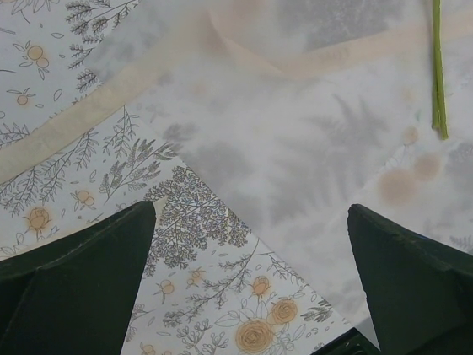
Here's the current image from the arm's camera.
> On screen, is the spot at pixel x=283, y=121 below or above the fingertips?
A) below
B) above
B) above
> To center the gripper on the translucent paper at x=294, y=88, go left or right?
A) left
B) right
B) right
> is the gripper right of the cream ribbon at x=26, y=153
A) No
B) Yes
B) Yes
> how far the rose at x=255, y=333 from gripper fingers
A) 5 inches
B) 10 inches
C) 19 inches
B) 10 inches
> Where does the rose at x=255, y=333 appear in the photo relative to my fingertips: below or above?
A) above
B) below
B) below
